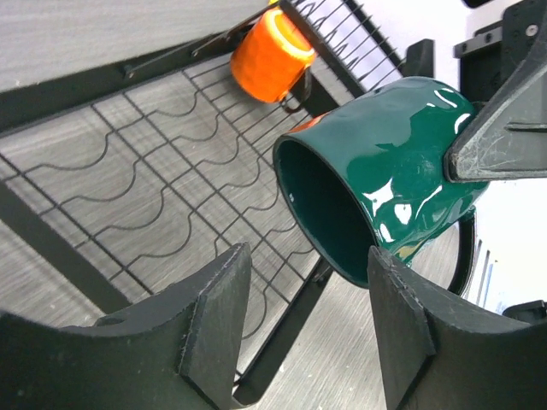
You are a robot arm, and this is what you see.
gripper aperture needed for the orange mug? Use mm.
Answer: 82 mm
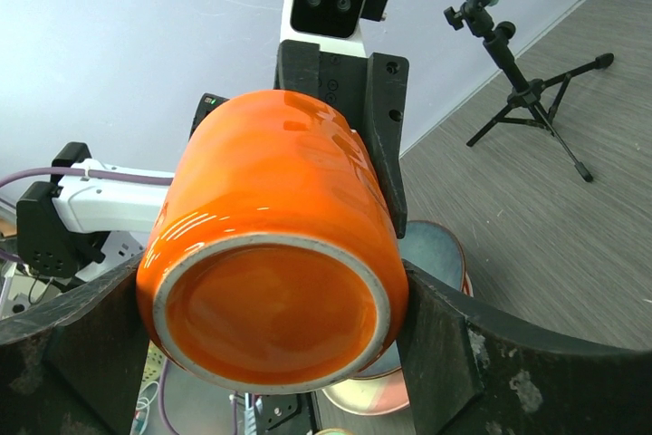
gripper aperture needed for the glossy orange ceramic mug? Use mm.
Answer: 75 mm
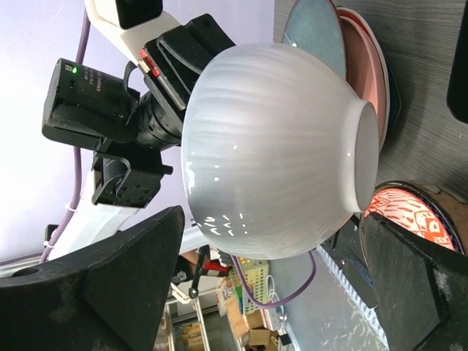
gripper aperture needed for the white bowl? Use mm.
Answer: 93 mm
